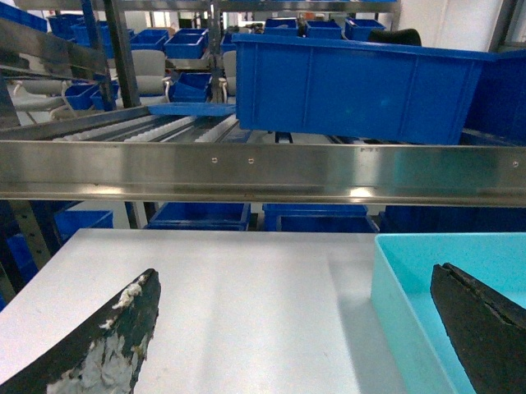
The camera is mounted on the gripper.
Along the approach direction, how far is the stainless-steel rack at column 247, row 168 past the fingertips? -> ~0.407m
How far left/right must the TCP travel to sit in line with the stainless-steel rack at column 247, row 168? -> 0.042m left
